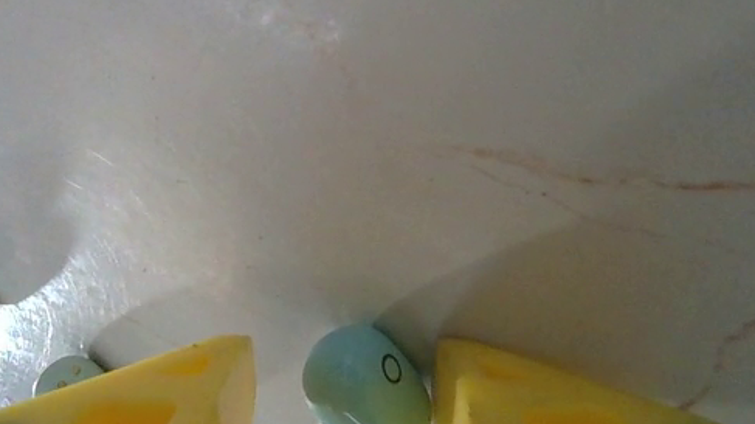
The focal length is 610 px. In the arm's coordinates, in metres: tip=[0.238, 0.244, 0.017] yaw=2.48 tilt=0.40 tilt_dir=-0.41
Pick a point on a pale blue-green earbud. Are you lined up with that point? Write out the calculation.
Pale blue-green earbud: at (363, 390)
Where the gripper would land: (343, 364)
Error right in the picture ≈ 0.005 m
Error up in the picture ≈ 0.003 m
Picture right, in the arm's axes = (cos(yaw), sin(yaw)) = (cos(2.48), sin(2.48)) = (-0.789, 0.614)
Picture up, in the arm's axes = (-sin(yaw), cos(yaw)) = (-0.614, -0.789)
Move = error right * picture right + error up * picture up = 0.005 * (-0.789, 0.614) + 0.003 * (-0.614, -0.789) = (-0.006, 0.001) m
New position = tip + move = (0.238, 0.244) + (-0.006, 0.001) = (0.232, 0.245) m
Length of the move = sqrt((-0.006)^2 + 0.001^2) = 0.006 m
Lined up (within 0.02 m)? 0.006 < 0.02, so yes
